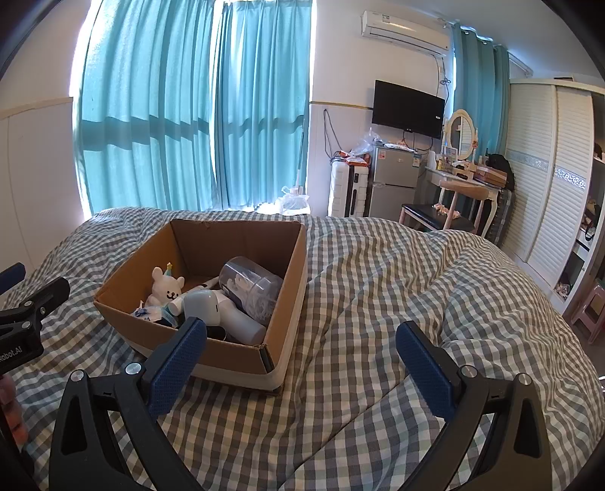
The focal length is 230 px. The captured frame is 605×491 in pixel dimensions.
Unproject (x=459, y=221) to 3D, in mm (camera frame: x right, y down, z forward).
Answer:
(1071, -219, 1319)

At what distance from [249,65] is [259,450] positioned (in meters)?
2.53

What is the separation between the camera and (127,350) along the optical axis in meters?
0.24

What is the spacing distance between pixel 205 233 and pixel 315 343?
0.726ft

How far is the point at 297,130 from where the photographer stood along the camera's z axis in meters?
2.01

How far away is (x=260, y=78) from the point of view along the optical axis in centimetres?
172.7

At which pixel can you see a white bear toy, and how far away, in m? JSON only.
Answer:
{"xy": [168, 288], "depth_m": 0.262}

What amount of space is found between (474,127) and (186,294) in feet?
8.90

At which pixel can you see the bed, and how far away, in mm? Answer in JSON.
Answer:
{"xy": [397, 283], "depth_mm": 361}

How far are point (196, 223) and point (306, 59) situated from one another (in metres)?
2.24

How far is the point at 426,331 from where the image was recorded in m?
0.27

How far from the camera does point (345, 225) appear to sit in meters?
0.50

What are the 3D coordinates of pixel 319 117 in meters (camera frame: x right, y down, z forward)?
(0.160, -1.235, 1.858)

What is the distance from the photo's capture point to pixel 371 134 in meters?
1.77

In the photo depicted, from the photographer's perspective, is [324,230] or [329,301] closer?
[329,301]

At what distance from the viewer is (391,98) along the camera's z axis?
1637 millimetres

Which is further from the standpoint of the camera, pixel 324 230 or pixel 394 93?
pixel 394 93

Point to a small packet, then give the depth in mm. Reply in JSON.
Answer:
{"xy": [145, 314], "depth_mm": 214}

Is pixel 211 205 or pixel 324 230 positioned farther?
pixel 211 205

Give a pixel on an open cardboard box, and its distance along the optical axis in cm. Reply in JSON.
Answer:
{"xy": [290, 287], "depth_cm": 22.5}

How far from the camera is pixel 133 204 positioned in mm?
1028
